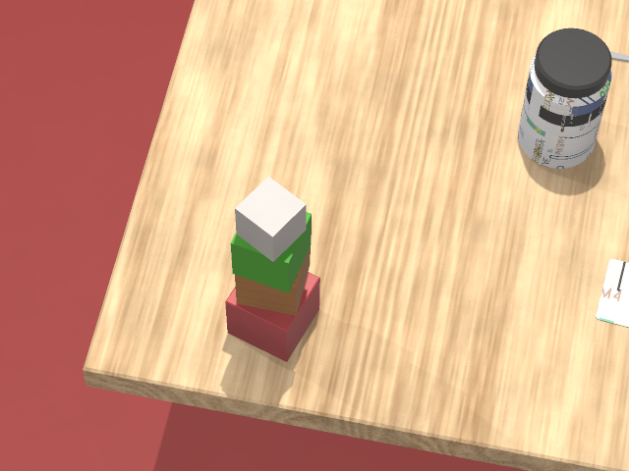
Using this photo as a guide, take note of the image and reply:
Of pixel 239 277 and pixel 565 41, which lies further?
pixel 565 41

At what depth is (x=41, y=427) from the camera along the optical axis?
208.5 centimetres

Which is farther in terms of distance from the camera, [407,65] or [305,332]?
[407,65]

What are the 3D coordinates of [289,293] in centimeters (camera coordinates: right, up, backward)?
(-1.7, -4.1, -126.1)

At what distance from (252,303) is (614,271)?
283 millimetres

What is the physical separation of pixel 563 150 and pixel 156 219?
31.5cm

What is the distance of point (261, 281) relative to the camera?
1248mm

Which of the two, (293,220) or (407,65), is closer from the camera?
(293,220)

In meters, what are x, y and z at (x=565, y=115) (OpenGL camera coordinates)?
(0.186, 0.089, -1.343)

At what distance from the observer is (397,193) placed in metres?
1.400

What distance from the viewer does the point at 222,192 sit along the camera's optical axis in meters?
1.399

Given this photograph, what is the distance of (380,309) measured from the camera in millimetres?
1348

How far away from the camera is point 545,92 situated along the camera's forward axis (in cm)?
133.6

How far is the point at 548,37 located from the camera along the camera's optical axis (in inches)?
52.72

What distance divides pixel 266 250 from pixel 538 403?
0.808ft

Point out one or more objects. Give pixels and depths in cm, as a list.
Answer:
- cube [270,219]: 119.0 cm

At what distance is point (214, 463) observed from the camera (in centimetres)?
206.3

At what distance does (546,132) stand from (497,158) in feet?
0.198
